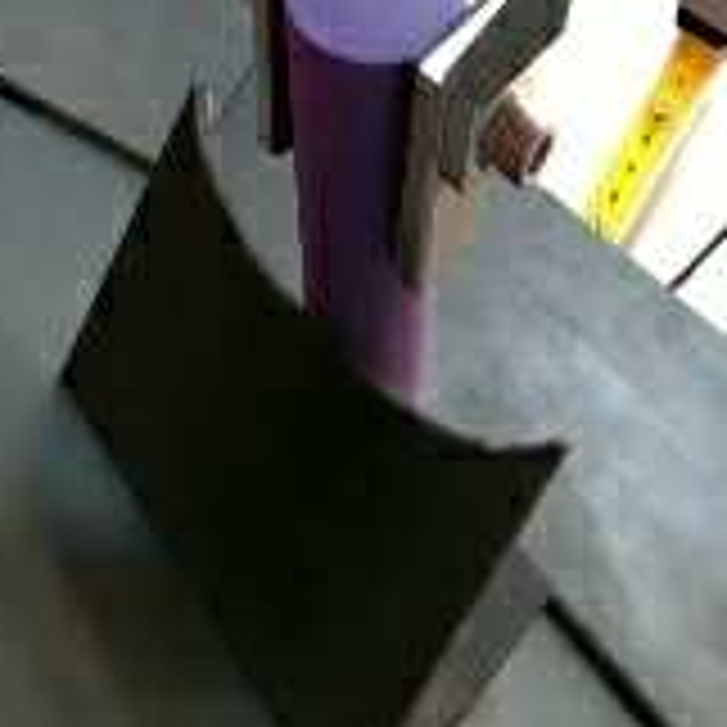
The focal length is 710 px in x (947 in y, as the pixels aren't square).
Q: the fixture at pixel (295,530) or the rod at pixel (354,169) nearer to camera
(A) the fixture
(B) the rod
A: (B)
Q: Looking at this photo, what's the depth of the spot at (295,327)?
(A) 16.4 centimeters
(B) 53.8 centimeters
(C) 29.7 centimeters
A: (A)
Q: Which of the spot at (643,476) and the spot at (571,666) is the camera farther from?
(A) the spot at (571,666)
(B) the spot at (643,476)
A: (B)
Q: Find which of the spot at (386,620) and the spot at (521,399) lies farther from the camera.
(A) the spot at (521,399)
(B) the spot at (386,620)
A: (A)
